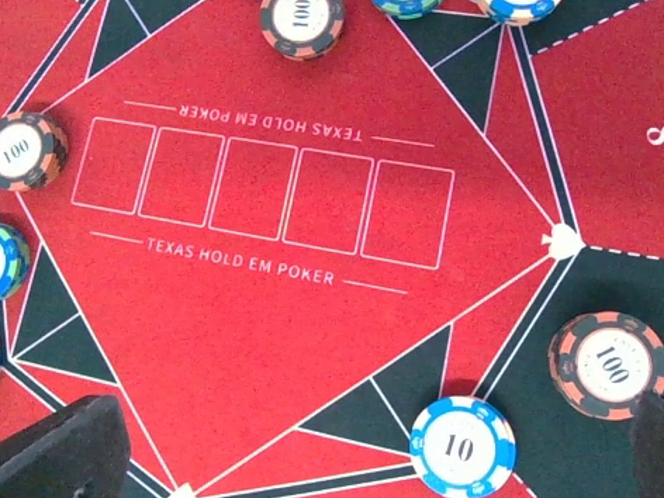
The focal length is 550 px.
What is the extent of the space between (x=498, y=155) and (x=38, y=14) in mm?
255

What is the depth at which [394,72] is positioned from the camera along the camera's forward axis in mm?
256

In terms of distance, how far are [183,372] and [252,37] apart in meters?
0.165

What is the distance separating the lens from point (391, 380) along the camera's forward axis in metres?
0.239

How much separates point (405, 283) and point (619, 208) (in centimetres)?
9.8

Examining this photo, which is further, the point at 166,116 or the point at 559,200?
the point at 166,116

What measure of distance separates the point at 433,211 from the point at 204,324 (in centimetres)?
11.7

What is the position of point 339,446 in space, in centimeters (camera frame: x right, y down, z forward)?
(0.4, 8.5, 24.0)

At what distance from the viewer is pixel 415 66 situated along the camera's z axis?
0.254 meters

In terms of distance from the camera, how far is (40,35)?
298 mm

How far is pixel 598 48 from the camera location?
238mm

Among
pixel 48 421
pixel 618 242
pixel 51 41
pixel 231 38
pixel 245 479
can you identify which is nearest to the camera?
pixel 48 421

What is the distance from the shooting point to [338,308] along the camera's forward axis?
0.248 meters

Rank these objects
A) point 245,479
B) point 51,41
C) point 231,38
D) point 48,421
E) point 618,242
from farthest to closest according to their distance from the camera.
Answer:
point 51,41
point 231,38
point 245,479
point 618,242
point 48,421

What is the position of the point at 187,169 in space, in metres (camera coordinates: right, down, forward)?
(-0.070, -0.039, 0.271)

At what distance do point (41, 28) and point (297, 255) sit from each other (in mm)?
190

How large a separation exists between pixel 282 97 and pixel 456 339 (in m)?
0.140

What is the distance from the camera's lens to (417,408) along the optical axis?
0.235 metres

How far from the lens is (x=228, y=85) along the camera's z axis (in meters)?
0.272

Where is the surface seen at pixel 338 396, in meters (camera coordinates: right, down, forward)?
(0.003, 0.064, 0.243)

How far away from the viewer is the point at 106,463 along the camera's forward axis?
9.3 centimetres

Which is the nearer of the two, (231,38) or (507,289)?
(507,289)

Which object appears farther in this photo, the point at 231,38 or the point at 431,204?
the point at 231,38
